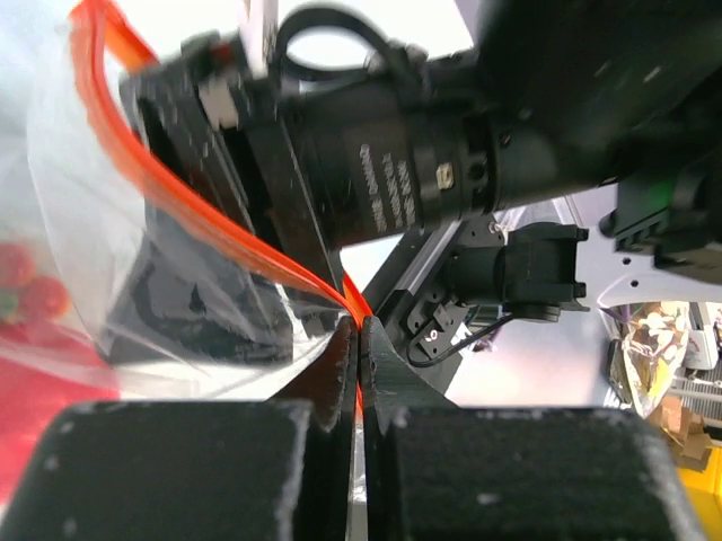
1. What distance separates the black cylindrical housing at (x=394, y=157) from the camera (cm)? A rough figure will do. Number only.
14
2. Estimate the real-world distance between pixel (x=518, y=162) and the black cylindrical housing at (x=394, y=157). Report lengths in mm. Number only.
40
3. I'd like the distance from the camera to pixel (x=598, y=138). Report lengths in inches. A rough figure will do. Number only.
5
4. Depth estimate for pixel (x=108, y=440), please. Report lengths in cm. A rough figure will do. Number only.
3
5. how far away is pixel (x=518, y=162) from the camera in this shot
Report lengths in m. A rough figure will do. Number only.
0.14
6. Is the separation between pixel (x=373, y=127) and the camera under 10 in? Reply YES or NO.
YES
